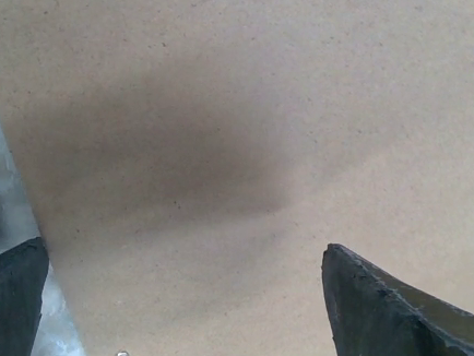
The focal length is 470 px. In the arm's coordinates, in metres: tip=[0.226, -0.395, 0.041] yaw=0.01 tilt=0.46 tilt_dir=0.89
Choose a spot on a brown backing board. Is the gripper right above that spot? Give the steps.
Brown backing board: pixel (289, 80)
Going straight down, the gripper lands at: (175, 228)
Gap right in the image ≈ 0.036 m
Gap up in the image ≈ 0.049 m
Image right, in the arm's axes = (cos(yaw), sin(yaw)) = (cos(0.01), sin(0.01)) = (1.000, 0.010)
Image up, in the arm's axes = (-sin(yaw), cos(yaw)) = (-0.010, 1.000)
Move = gap right × image right + gap up × image up = 0.036 × (1.000, 0.010) + 0.049 × (-0.010, 1.000) = (0.036, 0.049) m
Goal = tip + move = (0.226, -0.395) + (0.036, 0.049) = (0.262, -0.346) m
Distance to move = √(0.036² + 0.049²) = 0.061 m
Lined up (within 0.02 m)? 0.061 ≥ 0.02, so no
